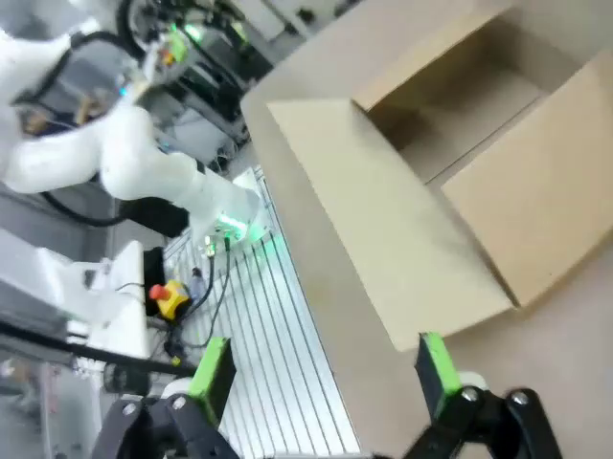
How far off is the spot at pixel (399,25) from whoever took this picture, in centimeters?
64.3 cm

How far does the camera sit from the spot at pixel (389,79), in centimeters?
43.7 cm

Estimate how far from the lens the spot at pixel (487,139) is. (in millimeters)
422 mm

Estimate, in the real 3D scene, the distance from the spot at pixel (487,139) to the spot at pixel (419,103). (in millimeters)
126 mm

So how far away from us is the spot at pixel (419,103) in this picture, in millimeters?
494 mm

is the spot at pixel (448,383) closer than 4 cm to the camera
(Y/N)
N

